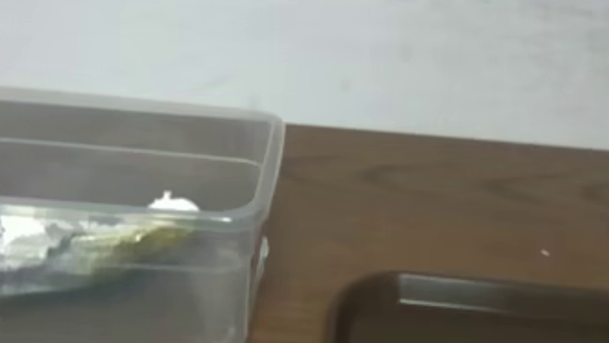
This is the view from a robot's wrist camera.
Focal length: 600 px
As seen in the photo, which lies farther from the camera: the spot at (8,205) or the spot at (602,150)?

spot at (602,150)

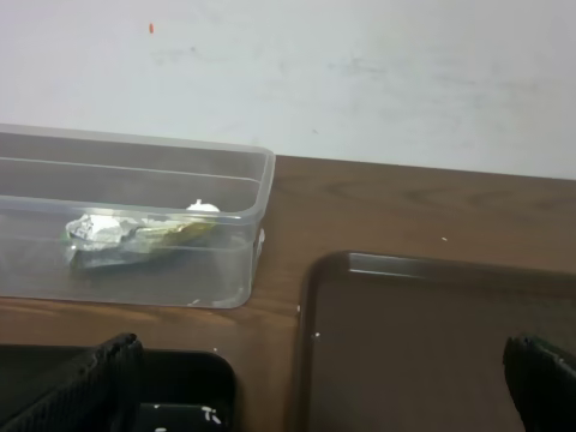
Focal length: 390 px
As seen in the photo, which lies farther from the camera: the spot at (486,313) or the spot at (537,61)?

spot at (537,61)

